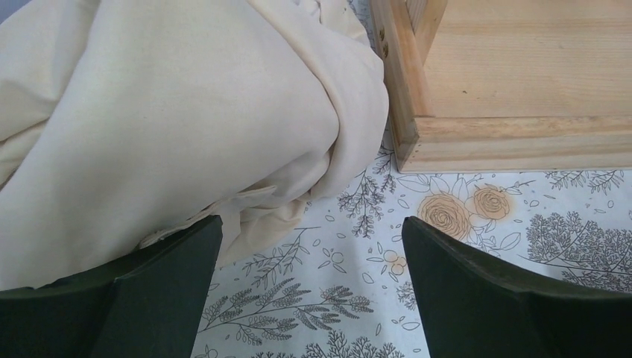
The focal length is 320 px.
Q1. Quick one: the spot at (428, 201) nearer the lens than the spot at (302, 58)? (Y/N)
A1. N

Q2. Please compare the spot at (538, 209) and the spot at (514, 96) and say which is nearer to the camera.
A2. spot at (538, 209)

Q3. Out of the spot at (298, 174) and the spot at (306, 49), which one is the farther away?
A3. spot at (298, 174)

